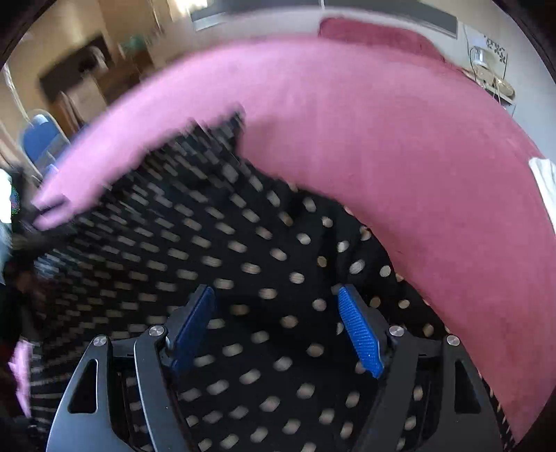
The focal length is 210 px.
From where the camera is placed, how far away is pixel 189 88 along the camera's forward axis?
0.397 m

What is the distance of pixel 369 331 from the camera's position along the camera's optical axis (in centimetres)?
7.5

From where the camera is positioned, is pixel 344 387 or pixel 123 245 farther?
pixel 123 245

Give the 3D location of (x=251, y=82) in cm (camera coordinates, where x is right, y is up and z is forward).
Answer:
(-4.2, 28.6, 33.4)

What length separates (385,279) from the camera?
116 mm

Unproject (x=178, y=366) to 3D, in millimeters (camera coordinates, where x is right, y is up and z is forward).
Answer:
(-35, -50, 62)

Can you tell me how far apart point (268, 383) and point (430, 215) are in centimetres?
17.1

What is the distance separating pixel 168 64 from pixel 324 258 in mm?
1684

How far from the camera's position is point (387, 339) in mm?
69

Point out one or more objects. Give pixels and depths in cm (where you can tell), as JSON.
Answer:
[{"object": "blanket", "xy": [382, 139], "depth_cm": 19.6}, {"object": "dotted garment", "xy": [243, 243], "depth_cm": 15.1}, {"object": "white cloth", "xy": [546, 181]}]

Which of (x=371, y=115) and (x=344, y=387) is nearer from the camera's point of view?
(x=344, y=387)

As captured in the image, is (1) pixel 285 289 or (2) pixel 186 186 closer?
(1) pixel 285 289

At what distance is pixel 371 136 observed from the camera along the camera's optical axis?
0.656 feet

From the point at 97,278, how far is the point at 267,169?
0.649 ft

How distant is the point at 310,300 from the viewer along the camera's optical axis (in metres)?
0.122

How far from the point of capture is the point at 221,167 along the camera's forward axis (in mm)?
200

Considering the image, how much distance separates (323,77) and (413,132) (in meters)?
0.216

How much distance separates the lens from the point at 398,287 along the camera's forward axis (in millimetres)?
112
